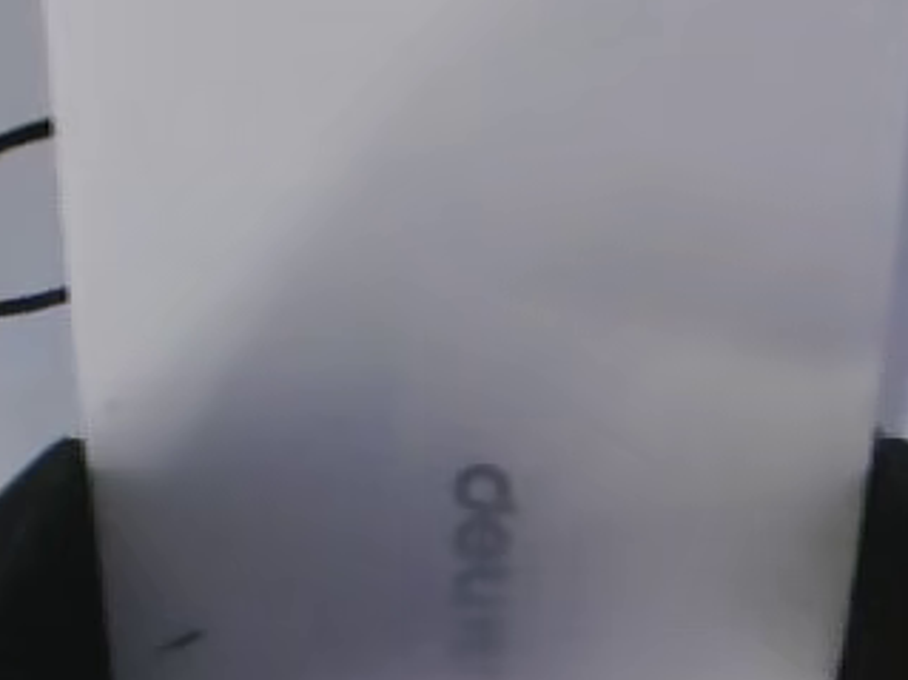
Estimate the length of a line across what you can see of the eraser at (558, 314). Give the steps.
Real size: about 6.0 cm
Edge pixels: (72, 314), (886, 314)
Size in the image = 886 - 72 = 814 px
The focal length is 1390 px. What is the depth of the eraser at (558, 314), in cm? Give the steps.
Distance from the camera = focal length * real size / size in the image = 1390 * 6.0 / 814 = 10.2 cm
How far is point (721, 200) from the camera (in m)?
0.101
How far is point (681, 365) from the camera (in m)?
0.105
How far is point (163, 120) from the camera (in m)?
0.099
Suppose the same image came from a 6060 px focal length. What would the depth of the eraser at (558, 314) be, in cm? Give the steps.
Distance from the camera = focal length * real size / size in the image = 6060 * 6.0 / 814 = 44.7 cm
